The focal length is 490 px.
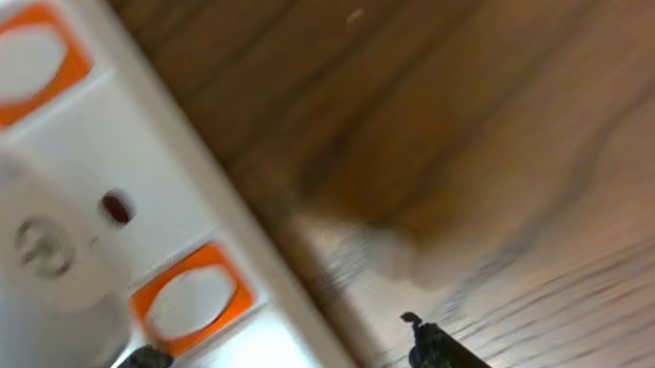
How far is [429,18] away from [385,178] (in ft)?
0.11

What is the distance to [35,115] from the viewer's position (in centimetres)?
8.4

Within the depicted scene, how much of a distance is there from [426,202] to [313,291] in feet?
0.11

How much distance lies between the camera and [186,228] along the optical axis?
92mm

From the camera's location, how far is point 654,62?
10.1cm

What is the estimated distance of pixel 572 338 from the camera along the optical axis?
0.379 feet

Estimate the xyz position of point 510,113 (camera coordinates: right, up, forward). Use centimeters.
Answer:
(3.6, 1.4, 10.4)

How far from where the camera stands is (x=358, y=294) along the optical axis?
11.6 centimetres

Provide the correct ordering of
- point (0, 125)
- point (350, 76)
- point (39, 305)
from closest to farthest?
point (39, 305) → point (0, 125) → point (350, 76)

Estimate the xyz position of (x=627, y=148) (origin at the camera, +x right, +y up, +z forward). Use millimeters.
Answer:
(59, 7, 105)

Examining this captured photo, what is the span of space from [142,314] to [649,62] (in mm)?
108

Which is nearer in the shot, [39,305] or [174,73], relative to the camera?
[39,305]

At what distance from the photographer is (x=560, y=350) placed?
116mm

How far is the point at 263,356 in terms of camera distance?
0.10 m

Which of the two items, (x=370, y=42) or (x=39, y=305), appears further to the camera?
(x=370, y=42)

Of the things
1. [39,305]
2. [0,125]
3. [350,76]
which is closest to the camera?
[39,305]

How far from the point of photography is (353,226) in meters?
0.11

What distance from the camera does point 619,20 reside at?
0.10 meters

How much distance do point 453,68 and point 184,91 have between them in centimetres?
5.6

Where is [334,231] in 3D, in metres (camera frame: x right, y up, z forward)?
(0.001, -0.011, 0.112)

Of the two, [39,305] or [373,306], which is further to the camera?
[373,306]

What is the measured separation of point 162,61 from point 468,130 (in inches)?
2.63

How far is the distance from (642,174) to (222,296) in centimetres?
8.7
